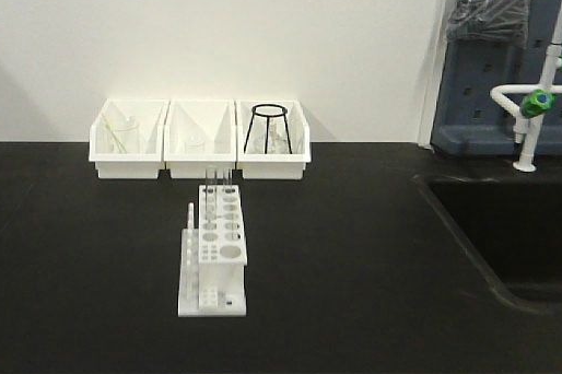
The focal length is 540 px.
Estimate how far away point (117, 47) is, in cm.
124.6
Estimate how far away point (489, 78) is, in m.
1.25
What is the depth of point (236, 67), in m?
1.26
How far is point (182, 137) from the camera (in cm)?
132.6
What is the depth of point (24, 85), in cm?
129.5
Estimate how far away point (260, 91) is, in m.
1.28
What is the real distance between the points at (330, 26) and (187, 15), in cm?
32.7
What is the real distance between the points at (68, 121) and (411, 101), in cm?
83.7
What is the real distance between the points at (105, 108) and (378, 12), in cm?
67.0
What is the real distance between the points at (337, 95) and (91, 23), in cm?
59.8
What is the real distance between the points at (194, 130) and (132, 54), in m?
0.23
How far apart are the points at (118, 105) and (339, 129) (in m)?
0.54
